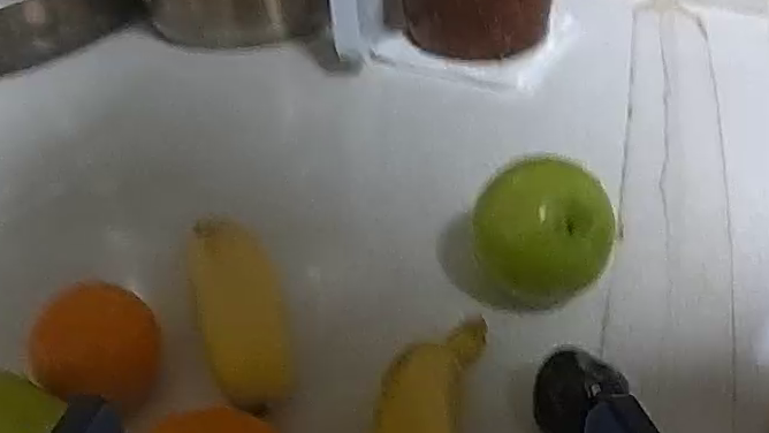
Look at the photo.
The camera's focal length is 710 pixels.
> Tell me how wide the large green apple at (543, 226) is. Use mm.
49 millimetres
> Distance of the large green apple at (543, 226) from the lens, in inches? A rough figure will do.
9 inches
